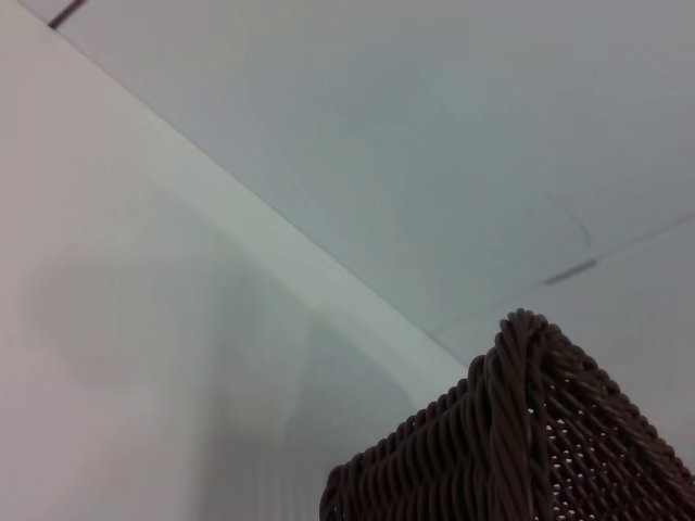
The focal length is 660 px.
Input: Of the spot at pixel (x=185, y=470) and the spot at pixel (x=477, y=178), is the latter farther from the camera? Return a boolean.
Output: true
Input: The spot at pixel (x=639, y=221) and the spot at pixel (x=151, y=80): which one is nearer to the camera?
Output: spot at pixel (x=151, y=80)
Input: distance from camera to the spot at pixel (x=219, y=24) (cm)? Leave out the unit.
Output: 36.0
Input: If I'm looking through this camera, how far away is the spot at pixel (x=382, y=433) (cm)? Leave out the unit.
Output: 44.7
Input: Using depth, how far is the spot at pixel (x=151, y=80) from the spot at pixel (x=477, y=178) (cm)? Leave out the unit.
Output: 21.9
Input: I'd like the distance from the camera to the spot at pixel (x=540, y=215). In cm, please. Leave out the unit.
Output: 48.3
